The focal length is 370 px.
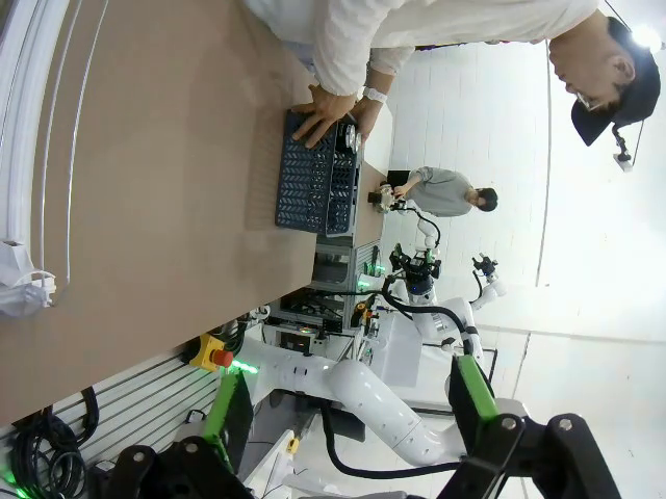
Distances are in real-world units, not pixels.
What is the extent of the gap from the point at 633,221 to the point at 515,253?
1.64 m

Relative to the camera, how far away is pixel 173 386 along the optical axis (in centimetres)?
75.9

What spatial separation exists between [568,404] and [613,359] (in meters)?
0.79

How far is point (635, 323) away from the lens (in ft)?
11.64

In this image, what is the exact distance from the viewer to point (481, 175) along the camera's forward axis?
4.03m

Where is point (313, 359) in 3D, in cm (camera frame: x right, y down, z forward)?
(-7.2, 24.0, 97.8)

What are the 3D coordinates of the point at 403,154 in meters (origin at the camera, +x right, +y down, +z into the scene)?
(0.735, -1.348, 4.241)

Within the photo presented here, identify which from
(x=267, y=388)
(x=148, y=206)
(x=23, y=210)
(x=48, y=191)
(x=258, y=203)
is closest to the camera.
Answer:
(x=23, y=210)

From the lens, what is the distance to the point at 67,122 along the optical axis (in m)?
0.29

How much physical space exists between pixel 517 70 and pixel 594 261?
250.0cm

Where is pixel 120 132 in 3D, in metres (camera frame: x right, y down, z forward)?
(-0.262, -0.163, 0.375)

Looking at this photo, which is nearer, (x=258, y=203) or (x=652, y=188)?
(x=258, y=203)

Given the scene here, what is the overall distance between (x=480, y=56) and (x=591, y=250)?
8.889 feet

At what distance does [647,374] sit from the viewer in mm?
3471

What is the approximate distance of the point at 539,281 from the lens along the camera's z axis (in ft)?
12.76

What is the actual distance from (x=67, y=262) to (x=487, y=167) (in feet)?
14.22

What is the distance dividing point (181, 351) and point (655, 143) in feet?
17.60

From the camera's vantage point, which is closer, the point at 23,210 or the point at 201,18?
the point at 23,210

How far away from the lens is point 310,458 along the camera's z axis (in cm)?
355.4

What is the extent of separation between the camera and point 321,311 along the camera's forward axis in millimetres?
3098

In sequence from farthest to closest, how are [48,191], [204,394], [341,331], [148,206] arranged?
1. [341,331]
2. [204,394]
3. [148,206]
4. [48,191]

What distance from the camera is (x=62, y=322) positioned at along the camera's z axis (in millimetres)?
333

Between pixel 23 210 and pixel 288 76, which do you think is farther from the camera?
pixel 288 76
